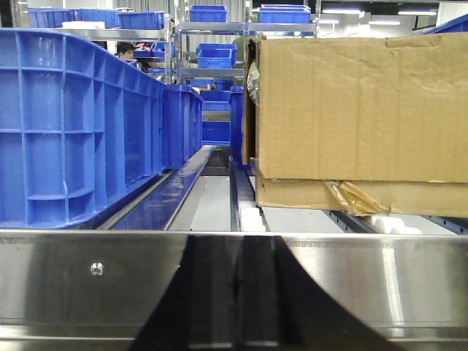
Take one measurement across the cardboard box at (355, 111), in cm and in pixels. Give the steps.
True span ≈ 15.8 cm
Edge pixels: (355, 38), (355, 186)
Span in pixels = 186 − 38 = 148 px
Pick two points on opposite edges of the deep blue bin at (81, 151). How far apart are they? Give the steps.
True span ≈ 15.7 cm
Edge pixels: (81, 38), (81, 222)
Span in pixels = 222 − 38 = 184 px
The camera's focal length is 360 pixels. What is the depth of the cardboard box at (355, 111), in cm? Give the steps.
Distance from the camera = focal length × true span ÷ span in pixels = 360 × 15.8 ÷ 148 = 38.4 cm
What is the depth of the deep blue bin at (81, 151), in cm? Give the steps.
Distance from the camera = focal length × true span ÷ span in pixels = 360 × 15.7 ÷ 184 = 30.7 cm
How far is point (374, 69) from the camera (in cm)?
38.7
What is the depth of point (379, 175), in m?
0.396
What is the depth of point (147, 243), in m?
0.246
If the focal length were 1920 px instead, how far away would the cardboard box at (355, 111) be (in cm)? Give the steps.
Distance from the camera = focal length × true span ÷ span in pixels = 1920 × 15.8 ÷ 148 = 205.0 cm
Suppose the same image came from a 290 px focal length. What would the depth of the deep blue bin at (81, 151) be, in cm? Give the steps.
Distance from the camera = focal length × true span ÷ span in pixels = 290 × 15.7 ÷ 184 = 24.7 cm
